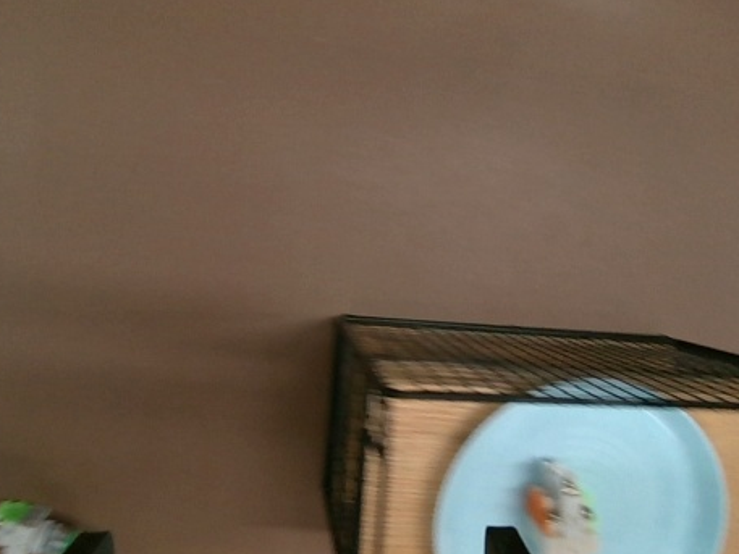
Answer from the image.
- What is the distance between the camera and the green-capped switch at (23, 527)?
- The green-capped switch at (23, 527) sits about 47.3cm away.
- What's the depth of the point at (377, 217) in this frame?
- Roughly 52.7cm from the viewpoint.
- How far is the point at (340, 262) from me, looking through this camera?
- Approximately 52.6cm.
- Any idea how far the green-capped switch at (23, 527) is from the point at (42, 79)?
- Roughly 35.2cm in a straight line.
